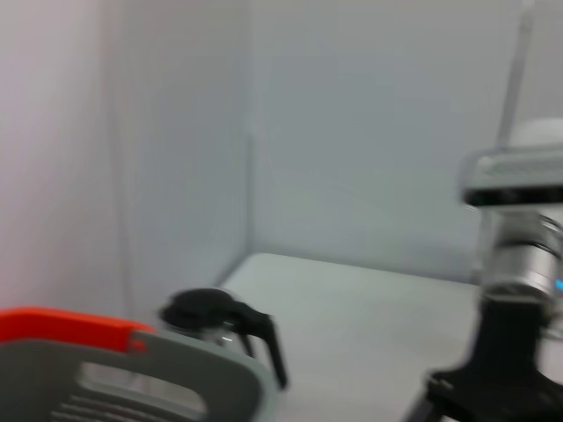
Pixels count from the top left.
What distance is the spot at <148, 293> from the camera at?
~0.650 m
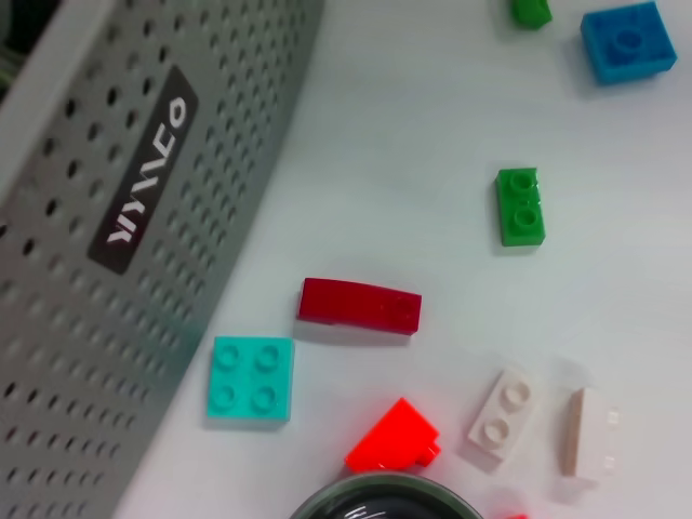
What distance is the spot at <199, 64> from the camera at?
~0.194 m
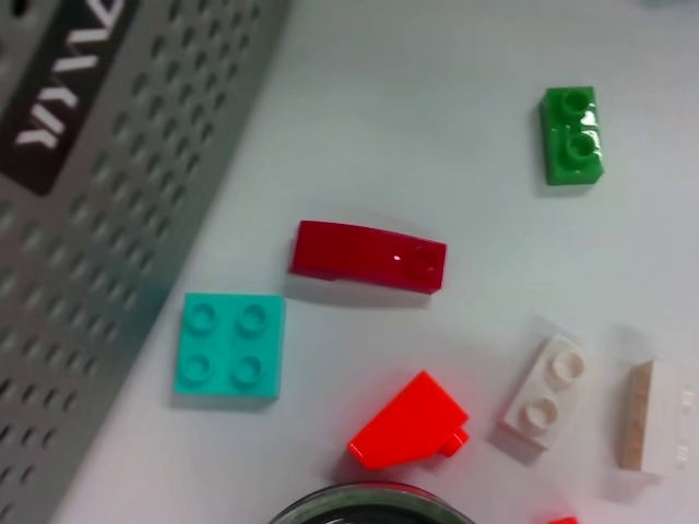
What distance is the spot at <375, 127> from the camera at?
~0.231 m
